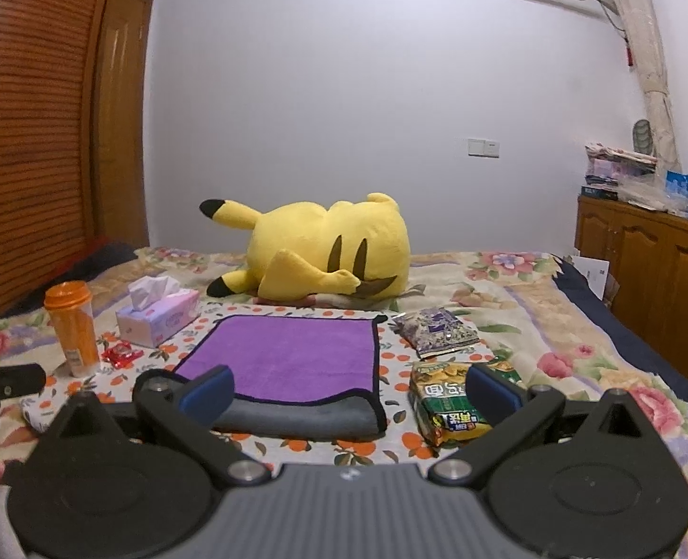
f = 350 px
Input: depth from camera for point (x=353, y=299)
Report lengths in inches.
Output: 32.2
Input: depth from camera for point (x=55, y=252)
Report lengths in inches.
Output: 30.9
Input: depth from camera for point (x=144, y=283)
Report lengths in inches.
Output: 21.1
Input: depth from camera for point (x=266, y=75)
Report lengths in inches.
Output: 65.8
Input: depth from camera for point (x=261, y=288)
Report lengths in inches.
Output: 30.4
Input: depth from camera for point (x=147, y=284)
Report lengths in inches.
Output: 21.3
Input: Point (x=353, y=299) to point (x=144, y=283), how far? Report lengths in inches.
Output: 18.2
